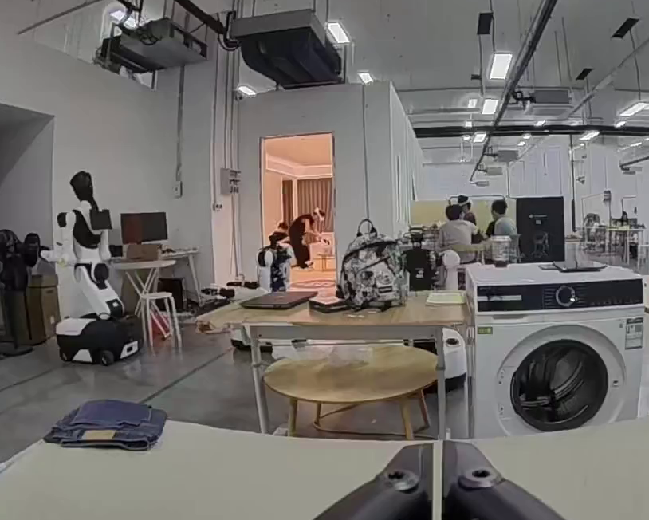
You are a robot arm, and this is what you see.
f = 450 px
What is the true 3D distance from the spot at (x=554, y=41) to the spot at (x=275, y=305)? Tell me briefly.
=> The straight-line distance between the spot at (x=554, y=41) and the spot at (x=275, y=305) is 8.98 m.
What distance separates the spot at (x=152, y=222) from the camera? Tell me briefly.
=> The distance between the lens and the spot at (x=152, y=222) is 5.52 m.
How far back from the lens is the spot at (x=554, y=41)? Tell me briefly.
=> In this image, the depth of the spot at (x=554, y=41) is roughly 7.76 m.
